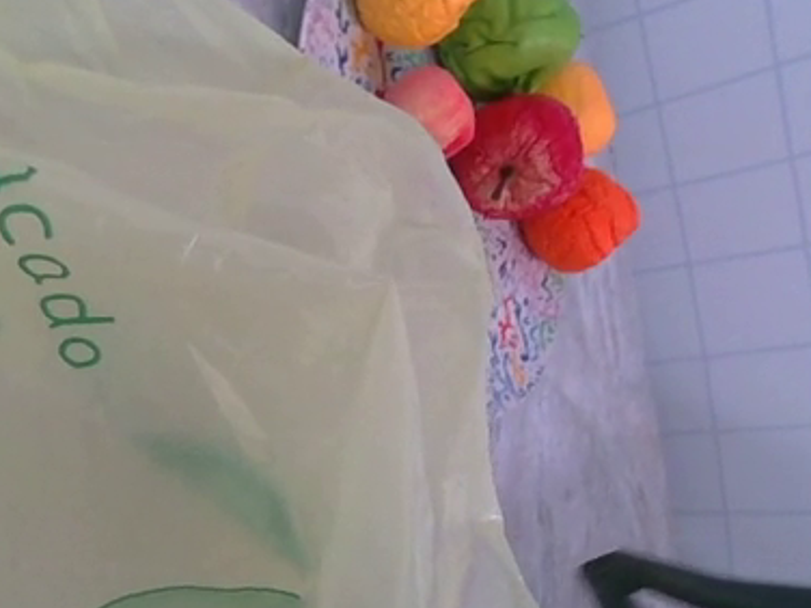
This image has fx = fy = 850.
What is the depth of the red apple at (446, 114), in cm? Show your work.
Actual span: about 4.2 cm
Edge pixels: (405, 76), (471, 137)
Apparent span = sqrt((471 - 405)^2 + (137 - 76)^2) = 90 px
Depth = focal length * actual span / apparent span = 850 * 4.2 / 90 = 39.7 cm
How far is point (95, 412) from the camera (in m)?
0.22
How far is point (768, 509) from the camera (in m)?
0.68
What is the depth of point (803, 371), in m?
0.65
